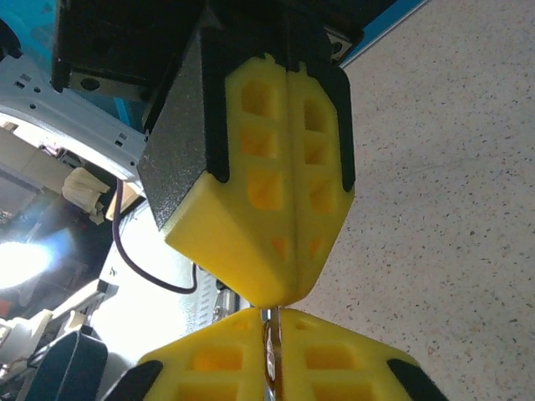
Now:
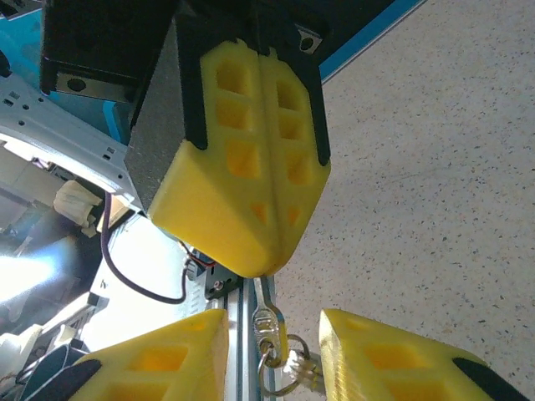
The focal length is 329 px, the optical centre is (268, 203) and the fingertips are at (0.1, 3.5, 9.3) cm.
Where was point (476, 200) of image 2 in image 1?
[507, 194]
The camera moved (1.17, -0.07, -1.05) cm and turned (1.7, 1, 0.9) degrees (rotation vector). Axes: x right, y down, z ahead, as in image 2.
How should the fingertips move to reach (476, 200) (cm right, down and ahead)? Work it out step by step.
Match in image 1: (507, 194)
Lens distortion: small
Corrected for the turn = (507, 194) rotated by (-1.7, -1, -0.9) degrees = (498, 200)
Disparity in x = 498 - 476 = 22 px
Pixels from centre = 498 - 268 = 230 px
Depth = (focal length * move right - pixels from centre * move ahead) / disparity = (329 * 1.17 - 230 * (-1.05)) / 22 = (384.93 - (-241.5)) / 22 = 626.43 / 22 = 28.5 cm
Right of the camera ~ 18.3 cm
Down from the camera ~ -0.3 cm
From the fingertips = (right, down, depth) - fingertips = (18.3, -0.3, 28.5) - (0.1, 3.5, 9.3) = (18.2, -3.8, 19.2) cm
Between the fingers? no
